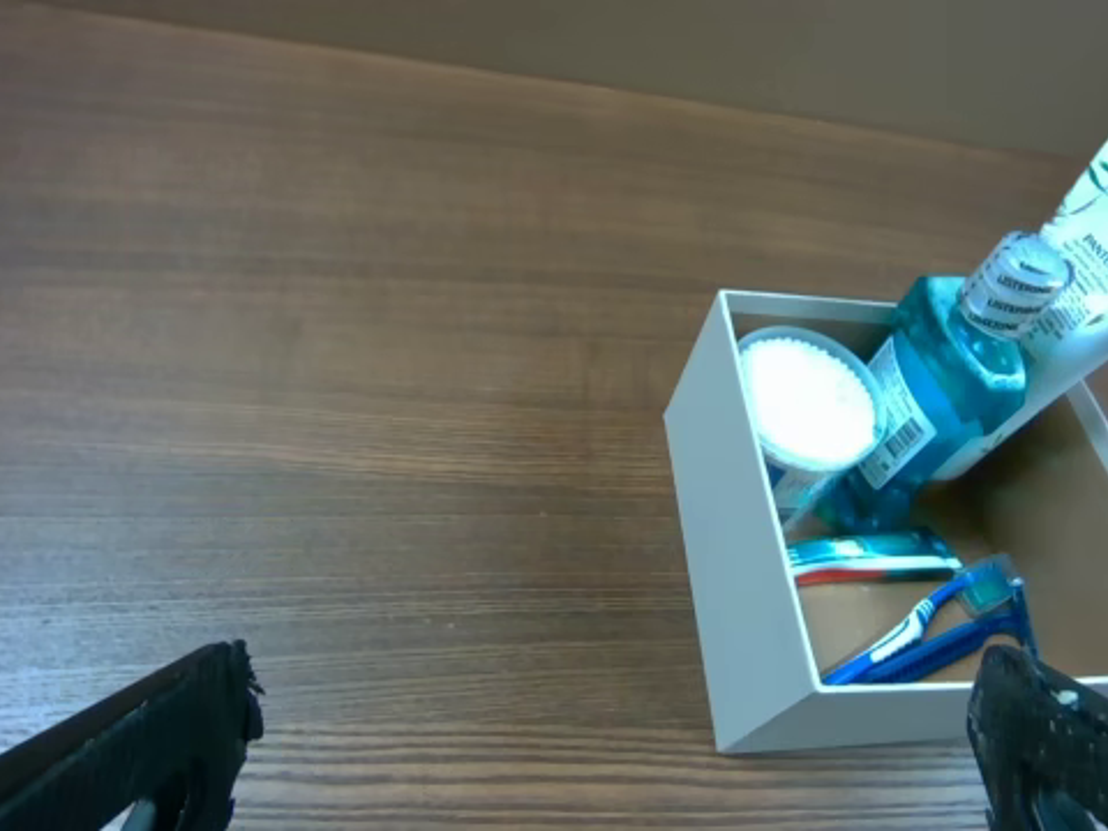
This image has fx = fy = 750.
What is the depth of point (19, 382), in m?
0.362
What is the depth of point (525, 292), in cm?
46.3
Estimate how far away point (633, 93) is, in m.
0.616
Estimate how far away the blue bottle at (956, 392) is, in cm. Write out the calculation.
Real size ≈ 6.6 cm
Edge pixels: (877, 351), (1006, 418)
Apparent size = √((1006 − 877)² + (418 − 351)²) = 145 px
Distance = focal length × real size / apparent size = 750 × 6.6 / 145 = 34.1 cm
